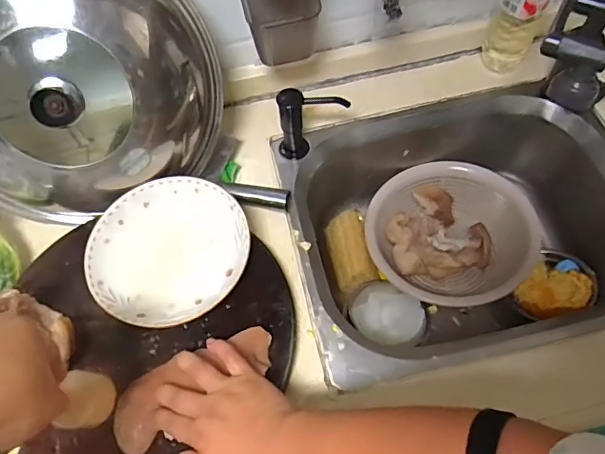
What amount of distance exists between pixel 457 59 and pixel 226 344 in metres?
0.630

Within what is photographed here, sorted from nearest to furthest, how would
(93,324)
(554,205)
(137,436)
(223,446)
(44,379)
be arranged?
(44,379), (223,446), (137,436), (93,324), (554,205)

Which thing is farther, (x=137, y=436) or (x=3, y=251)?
(x=3, y=251)

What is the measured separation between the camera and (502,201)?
0.820 m

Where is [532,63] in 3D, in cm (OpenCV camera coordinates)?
(38.6, -27.5, 78.2)

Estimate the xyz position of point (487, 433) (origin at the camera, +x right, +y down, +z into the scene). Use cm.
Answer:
(12.5, 14.0, 31.5)

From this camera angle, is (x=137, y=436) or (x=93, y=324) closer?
(x=137, y=436)

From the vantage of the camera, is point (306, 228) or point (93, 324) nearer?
point (93, 324)

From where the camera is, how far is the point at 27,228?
0.695m

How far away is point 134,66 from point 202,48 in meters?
0.099

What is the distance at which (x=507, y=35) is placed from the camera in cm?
73.5

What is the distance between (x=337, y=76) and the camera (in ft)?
2.584

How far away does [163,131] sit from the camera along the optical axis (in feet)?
2.132

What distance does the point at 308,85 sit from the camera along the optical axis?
79.2cm

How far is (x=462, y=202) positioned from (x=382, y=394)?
0.499 meters

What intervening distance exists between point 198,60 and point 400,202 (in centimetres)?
44.5

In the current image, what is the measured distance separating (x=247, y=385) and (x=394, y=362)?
19.8cm

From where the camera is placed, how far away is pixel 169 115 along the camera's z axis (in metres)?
0.640

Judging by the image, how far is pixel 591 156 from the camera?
0.718 metres

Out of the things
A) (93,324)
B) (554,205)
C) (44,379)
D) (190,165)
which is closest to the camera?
(44,379)

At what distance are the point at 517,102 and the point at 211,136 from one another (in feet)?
1.560

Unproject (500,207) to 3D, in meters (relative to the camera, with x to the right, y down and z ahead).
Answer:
(0.351, -0.034, 0.826)

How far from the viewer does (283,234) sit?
0.657 metres
